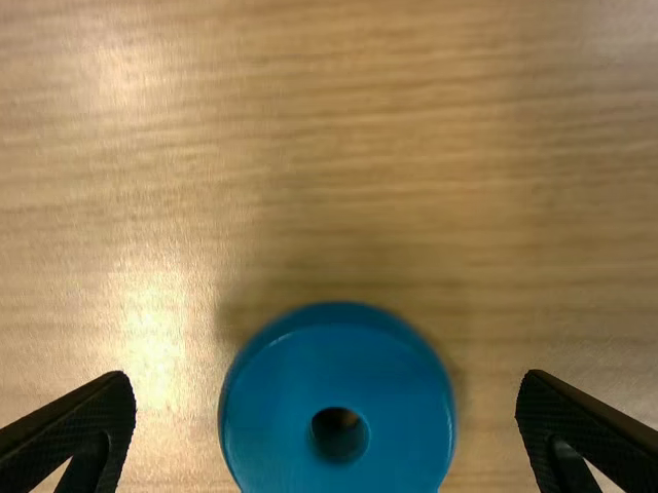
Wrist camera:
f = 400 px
**Checking: how far is the spot at (212,155) from my camera right now in inches? No need to be exact. Answer in JSON.**
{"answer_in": 5}

**Tell me the distance from the viewpoint to the spot at (204,51). Give it in inches. No need to be exact. Answer in JSON.**
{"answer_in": 5}

**Give me the depth of the spot at (634,401). Give it in inches. No need to be exact. Answer in JSON.**
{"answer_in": 5}

**I'd like to know the distance between the spot at (576,262) and the spot at (204,51). Give it in inches. No need to be exact. Answer in JSON.**
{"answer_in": 5}

**please estimate depth for the spot at (219,327)
Give it in inches. No need to be exact. Answer in JSON.**
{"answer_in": 5}

